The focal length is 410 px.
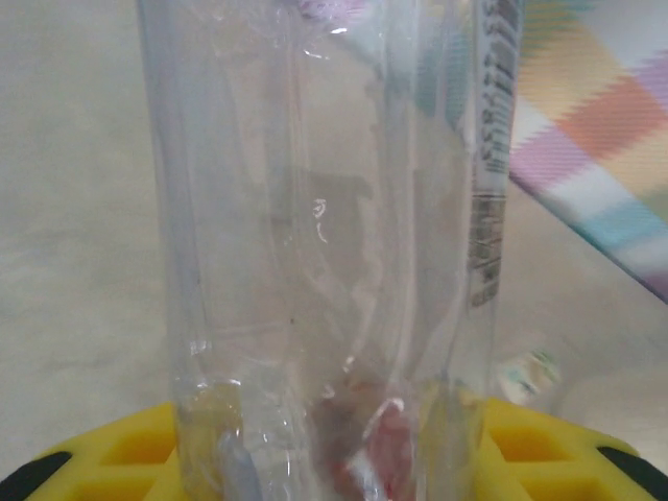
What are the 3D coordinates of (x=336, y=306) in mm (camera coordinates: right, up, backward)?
(5, -34, -257)

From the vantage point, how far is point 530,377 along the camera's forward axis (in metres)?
0.343

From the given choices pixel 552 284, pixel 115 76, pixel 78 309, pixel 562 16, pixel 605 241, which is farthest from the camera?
pixel 605 241

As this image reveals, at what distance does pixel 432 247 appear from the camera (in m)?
0.303

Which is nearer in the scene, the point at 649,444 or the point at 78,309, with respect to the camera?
the point at 78,309

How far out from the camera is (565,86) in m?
0.452

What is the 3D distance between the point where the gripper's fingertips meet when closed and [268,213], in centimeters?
17.5

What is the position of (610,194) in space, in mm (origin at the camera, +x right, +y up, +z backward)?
(384, 78, -553)

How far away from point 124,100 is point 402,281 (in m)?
0.246

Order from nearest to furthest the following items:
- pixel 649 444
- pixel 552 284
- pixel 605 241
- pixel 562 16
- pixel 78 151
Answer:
pixel 78 151 → pixel 649 444 → pixel 562 16 → pixel 552 284 → pixel 605 241

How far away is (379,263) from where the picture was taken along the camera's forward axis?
27.6 centimetres

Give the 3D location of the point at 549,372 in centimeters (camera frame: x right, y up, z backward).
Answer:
(19.6, -10.6, -35.9)

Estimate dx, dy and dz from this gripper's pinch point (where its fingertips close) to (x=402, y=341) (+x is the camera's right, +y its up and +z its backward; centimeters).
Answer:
(4.8, -2.4, -17.8)

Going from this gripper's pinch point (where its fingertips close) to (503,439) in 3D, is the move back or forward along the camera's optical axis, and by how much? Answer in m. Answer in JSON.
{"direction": "back", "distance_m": 0.025}

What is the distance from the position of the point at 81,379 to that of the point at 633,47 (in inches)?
21.68

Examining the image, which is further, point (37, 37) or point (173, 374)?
point (37, 37)

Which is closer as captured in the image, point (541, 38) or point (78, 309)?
point (78, 309)

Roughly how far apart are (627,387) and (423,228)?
28.5 cm

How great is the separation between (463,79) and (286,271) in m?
0.250

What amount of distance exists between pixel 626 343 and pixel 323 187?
0.537 metres

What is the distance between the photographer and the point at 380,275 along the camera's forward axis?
0.901 feet

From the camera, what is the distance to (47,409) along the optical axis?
0.727ft

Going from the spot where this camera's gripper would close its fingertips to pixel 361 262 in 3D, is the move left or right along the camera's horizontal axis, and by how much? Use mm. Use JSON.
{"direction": "right", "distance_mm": 21}

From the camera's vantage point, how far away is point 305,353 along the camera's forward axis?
0.243 meters

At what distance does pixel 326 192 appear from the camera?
0.884 ft

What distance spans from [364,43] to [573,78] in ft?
0.913

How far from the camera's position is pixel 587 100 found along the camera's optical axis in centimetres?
45.9
